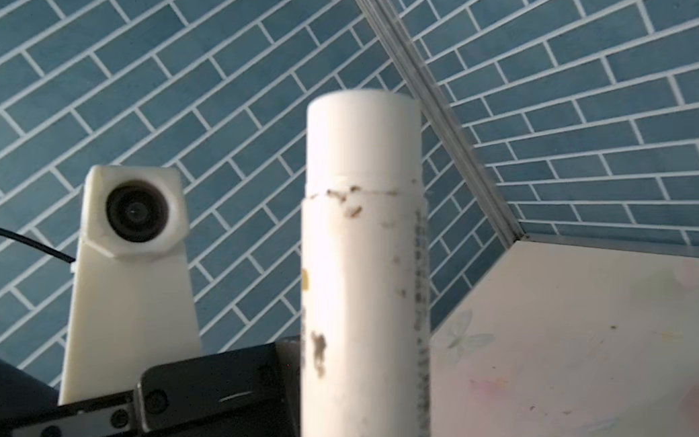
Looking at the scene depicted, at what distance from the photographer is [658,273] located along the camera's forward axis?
0.56 m

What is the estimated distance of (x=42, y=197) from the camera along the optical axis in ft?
1.96

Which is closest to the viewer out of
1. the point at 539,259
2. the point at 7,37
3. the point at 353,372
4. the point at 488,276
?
the point at 353,372

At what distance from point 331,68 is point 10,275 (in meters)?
0.53

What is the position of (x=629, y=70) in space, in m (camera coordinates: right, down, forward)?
(0.317, -0.156, 0.508)

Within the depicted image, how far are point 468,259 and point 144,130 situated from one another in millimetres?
589

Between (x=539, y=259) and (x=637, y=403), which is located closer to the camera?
(x=637, y=403)

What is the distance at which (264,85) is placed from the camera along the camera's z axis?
707mm

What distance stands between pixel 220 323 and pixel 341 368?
2.131 feet

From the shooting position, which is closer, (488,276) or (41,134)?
(41,134)

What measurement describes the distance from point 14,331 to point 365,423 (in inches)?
26.70

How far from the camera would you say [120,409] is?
160 millimetres

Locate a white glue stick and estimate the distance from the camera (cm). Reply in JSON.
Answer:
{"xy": [364, 294], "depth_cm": 7.9}

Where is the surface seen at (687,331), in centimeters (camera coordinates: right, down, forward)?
(36.4, 11.4, 47.6)

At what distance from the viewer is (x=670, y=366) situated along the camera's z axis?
1.503 ft

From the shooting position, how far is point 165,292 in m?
0.18

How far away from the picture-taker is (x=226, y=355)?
17.3 cm

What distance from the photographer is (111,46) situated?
24.63 inches
